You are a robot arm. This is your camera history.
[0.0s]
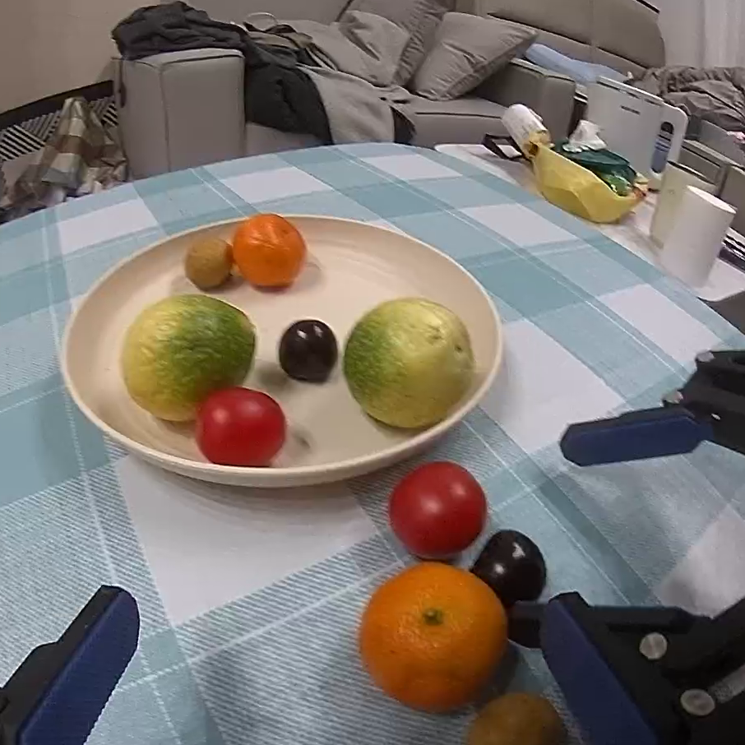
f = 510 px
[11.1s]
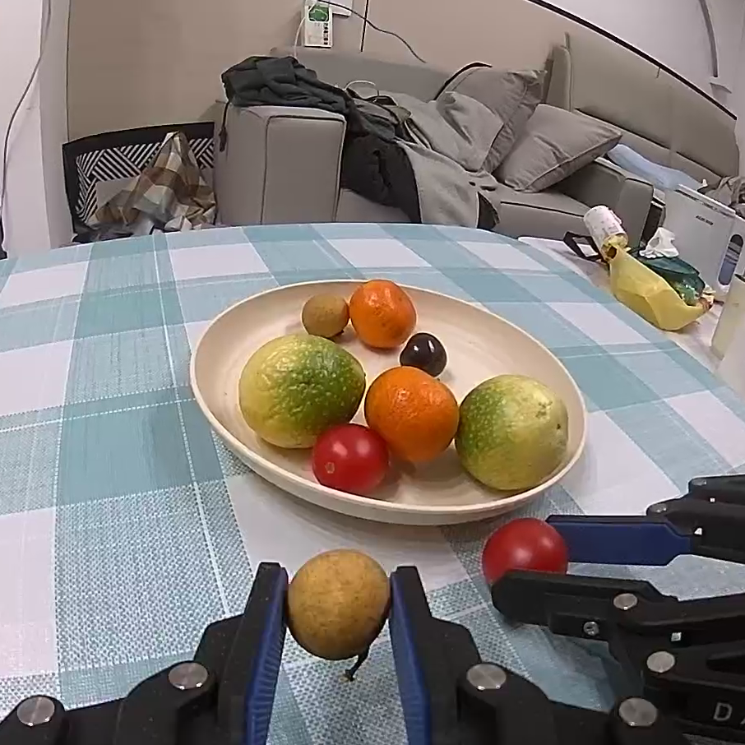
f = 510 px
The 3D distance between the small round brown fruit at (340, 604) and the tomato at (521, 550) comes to 3 inches.
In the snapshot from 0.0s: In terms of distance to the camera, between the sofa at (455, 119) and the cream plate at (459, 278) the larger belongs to the sofa.
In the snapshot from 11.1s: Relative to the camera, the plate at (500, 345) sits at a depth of 12 inches.
